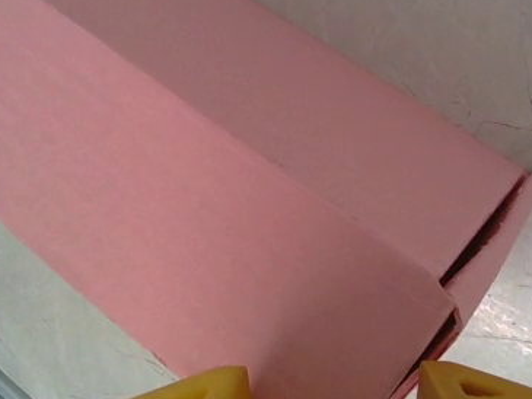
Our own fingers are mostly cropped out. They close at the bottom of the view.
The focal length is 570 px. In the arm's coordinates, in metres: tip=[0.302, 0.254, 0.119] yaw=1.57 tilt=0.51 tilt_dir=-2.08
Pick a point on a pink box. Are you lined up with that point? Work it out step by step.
Pink box: at (296, 224)
Where the gripper would land: (333, 395)
Error right in the image ≈ -0.008 m
Error up in the image ≈ 0.027 m
Image right, in the arm's axes = (cos(yaw), sin(yaw)) = (cos(1.57), sin(1.57)) = (0.001, 1.000)
Image up, in the arm's axes = (-sin(yaw), cos(yaw)) = (-1.000, 0.001)
Move = error right × image right + error up × image up = -0.008 × (0.001, 1.000) + 0.027 × (-1.000, 0.001) = (-0.027, -0.008) m
Target = tip + move = (0.302, 0.254) + (-0.027, -0.008) = (0.275, 0.246) m
Distance to move = √((-0.027)² + (-0.008)²) = 0.028 m
Lined up (within 0.02 m)? 0.028 ≥ 0.02, so no
